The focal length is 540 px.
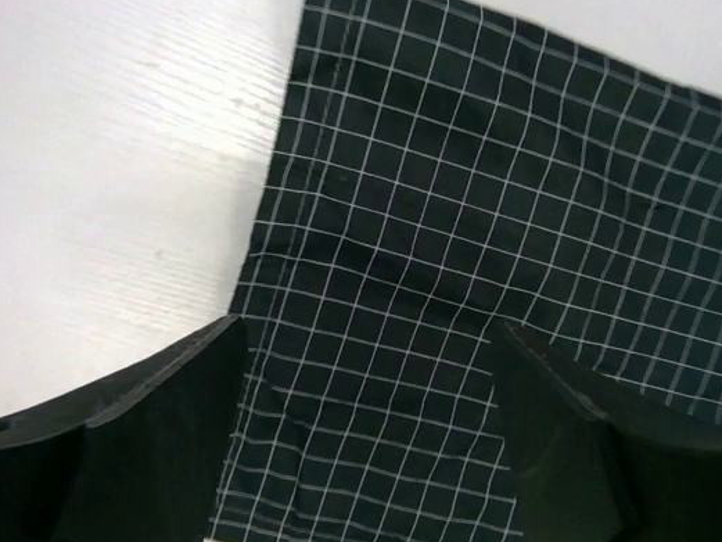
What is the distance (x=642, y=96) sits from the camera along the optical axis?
27.1 cm

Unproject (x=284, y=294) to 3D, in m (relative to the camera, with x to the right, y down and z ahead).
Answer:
(-0.036, 0.011, 0.264)

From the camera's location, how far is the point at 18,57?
24.0cm

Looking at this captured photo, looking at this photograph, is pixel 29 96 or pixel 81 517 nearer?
pixel 81 517

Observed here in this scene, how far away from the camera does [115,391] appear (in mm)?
93

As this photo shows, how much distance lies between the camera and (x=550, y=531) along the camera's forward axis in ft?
0.295

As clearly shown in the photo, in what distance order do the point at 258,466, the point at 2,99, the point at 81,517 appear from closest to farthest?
1. the point at 81,517
2. the point at 2,99
3. the point at 258,466

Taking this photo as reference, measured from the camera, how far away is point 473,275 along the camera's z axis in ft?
0.891

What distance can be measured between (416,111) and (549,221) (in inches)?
3.45

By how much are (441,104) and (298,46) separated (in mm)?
71

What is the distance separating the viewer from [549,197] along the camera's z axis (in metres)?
0.270

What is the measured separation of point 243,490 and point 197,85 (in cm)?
19.9

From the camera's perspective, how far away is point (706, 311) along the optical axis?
296mm

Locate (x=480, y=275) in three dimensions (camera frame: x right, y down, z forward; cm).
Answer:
(6.1, 0.2, 27.2)

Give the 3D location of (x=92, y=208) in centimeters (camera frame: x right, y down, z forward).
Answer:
(-12.3, -2.9, 25.4)

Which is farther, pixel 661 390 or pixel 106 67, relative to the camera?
pixel 661 390

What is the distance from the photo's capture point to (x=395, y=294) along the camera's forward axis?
0.883 ft

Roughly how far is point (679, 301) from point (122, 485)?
0.988 feet

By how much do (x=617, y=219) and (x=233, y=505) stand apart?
9.75 inches

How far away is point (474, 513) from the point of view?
0.299 m

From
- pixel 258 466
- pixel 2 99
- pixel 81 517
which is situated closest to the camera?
pixel 81 517

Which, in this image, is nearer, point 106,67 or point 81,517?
point 81,517

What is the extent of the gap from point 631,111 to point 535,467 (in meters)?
0.235
